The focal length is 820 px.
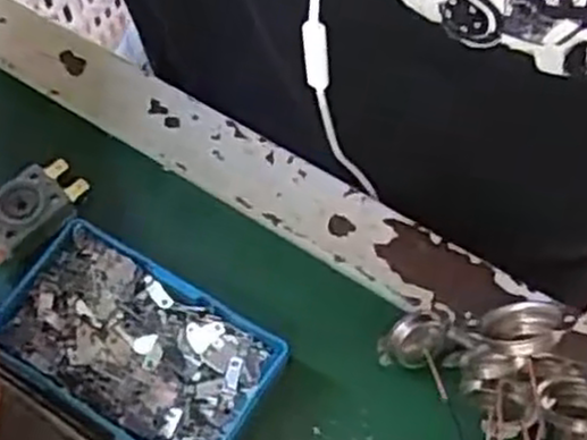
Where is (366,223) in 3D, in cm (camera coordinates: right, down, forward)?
(3.4, 0.2, 39.2)

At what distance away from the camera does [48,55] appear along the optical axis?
0.426 metres

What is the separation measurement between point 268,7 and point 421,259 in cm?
13.7

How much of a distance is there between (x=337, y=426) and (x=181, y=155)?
0.149 metres

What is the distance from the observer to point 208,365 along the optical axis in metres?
0.354

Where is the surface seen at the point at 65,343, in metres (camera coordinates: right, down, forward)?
(-0.099, 0.053, 0.356)

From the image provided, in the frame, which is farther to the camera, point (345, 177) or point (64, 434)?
point (345, 177)

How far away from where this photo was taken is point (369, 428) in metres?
0.361

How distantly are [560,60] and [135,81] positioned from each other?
0.218 meters

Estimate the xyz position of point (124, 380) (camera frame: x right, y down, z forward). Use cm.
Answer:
(-7.3, 6.9, 35.2)

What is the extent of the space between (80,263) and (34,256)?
0.027 metres

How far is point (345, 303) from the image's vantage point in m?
0.380

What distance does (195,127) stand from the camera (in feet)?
1.349

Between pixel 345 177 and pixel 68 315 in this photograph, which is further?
pixel 345 177

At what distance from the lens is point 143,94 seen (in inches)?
16.43

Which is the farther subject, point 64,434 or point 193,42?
point 193,42

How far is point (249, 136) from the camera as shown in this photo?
0.409 meters

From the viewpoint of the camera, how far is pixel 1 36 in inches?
16.91

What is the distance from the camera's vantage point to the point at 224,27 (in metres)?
0.365

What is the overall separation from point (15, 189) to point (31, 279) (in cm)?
4.9
